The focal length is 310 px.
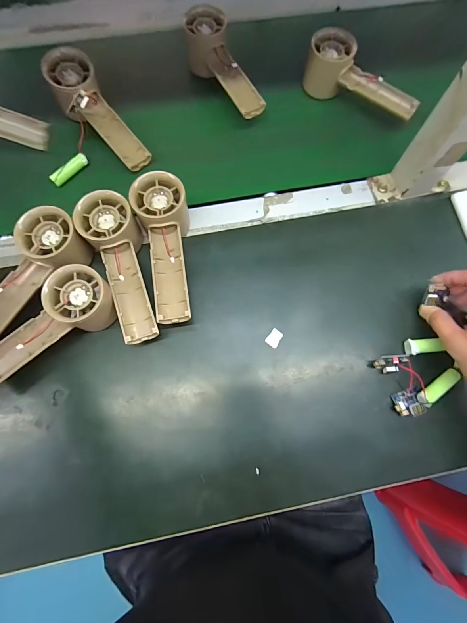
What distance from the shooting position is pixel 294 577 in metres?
0.345

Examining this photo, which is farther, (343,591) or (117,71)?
(117,71)

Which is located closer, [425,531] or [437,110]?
[437,110]

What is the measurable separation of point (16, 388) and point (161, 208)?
25.3 cm

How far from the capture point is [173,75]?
0.534 meters

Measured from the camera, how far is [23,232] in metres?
0.308

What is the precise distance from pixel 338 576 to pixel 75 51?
709 millimetres

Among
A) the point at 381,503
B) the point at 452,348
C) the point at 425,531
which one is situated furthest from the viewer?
the point at 381,503

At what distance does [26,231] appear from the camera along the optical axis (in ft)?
1.018

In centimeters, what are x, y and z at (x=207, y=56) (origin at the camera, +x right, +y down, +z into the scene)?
(-3.4, -33.5, 40.5)

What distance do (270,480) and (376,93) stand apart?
1.615 feet

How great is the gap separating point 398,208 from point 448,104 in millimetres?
111

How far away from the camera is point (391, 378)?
0.329 meters

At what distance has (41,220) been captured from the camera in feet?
1.039

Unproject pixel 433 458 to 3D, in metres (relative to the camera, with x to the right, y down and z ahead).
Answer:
(0.197, 0.145, 0.305)

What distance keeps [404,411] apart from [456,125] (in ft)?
0.913

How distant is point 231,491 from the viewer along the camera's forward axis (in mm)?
297

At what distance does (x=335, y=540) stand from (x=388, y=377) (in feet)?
0.951

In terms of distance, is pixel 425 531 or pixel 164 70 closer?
pixel 164 70

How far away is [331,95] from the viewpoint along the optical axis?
0.431m

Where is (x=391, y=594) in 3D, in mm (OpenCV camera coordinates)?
(457, 816, 890)

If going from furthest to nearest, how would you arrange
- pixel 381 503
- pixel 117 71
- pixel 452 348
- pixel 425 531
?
1. pixel 381 503
2. pixel 425 531
3. pixel 117 71
4. pixel 452 348

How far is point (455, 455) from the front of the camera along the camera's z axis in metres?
0.303
